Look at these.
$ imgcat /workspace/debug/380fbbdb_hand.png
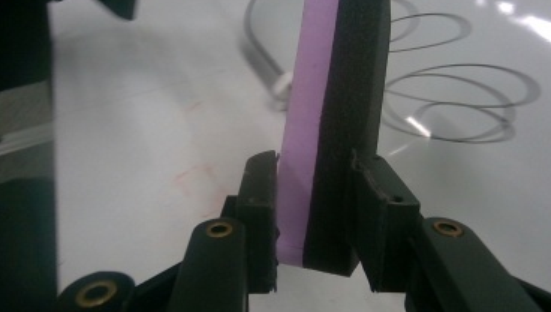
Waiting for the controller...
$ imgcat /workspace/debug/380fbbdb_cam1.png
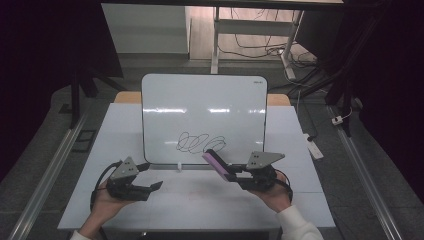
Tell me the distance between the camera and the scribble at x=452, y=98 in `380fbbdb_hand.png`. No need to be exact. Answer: About 18 cm
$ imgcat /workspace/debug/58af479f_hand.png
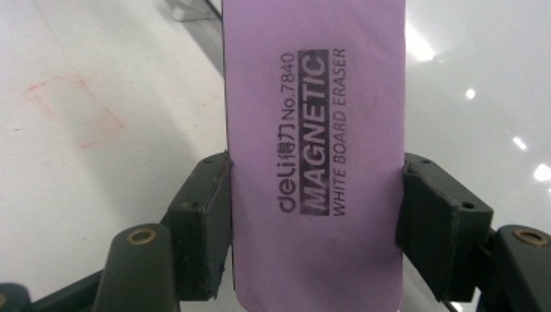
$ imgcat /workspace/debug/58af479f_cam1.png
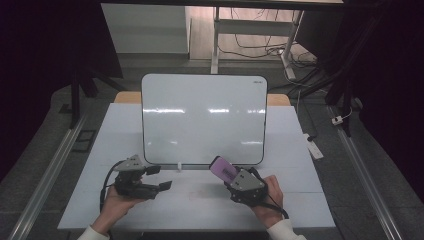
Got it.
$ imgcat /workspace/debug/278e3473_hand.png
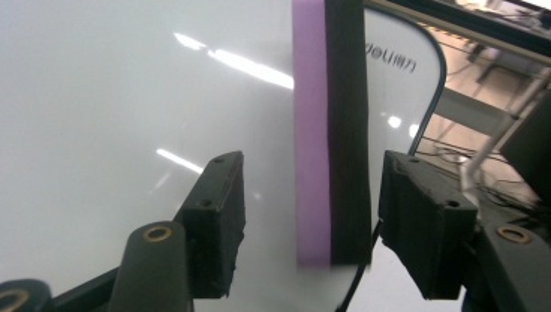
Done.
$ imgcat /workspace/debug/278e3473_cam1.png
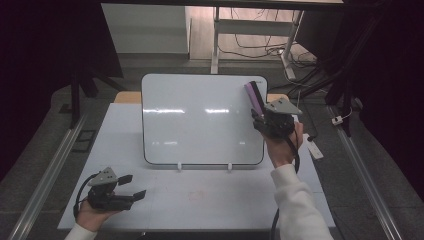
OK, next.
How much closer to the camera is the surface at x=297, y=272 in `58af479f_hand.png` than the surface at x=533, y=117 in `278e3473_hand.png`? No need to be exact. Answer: 147 cm
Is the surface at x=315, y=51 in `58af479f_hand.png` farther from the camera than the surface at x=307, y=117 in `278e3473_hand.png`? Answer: No
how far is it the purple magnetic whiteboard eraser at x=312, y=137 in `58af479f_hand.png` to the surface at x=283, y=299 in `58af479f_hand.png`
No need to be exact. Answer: About 5 cm
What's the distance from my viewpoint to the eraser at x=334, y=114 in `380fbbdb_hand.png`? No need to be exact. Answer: About 10 cm
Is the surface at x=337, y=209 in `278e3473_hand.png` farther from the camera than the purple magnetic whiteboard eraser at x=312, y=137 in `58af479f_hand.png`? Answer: Yes
